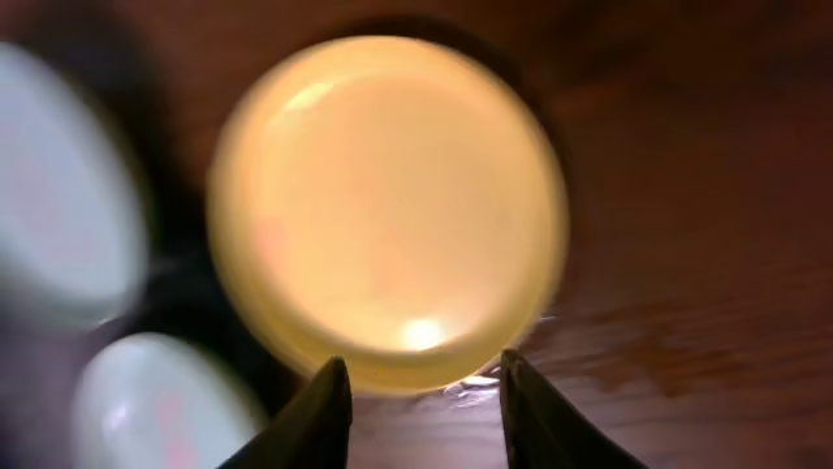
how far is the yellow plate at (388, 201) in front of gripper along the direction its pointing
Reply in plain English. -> Along the tool axis, the yellow plate sits beyond the tool tip by 14cm.
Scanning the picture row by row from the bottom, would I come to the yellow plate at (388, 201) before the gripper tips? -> No.
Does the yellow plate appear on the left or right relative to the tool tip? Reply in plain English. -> For alignment with the yellow plate, the direction of travel is left.
